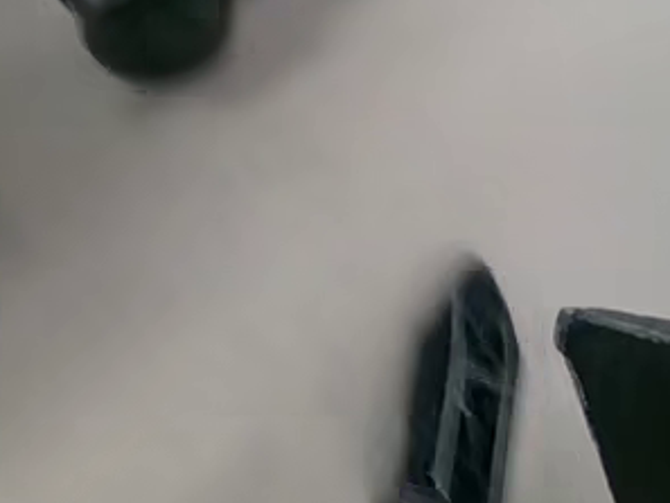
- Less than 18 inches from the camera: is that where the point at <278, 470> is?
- yep
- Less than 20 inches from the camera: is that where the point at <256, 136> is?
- yep
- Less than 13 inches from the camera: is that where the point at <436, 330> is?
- yep
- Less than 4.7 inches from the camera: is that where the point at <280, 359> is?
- nope
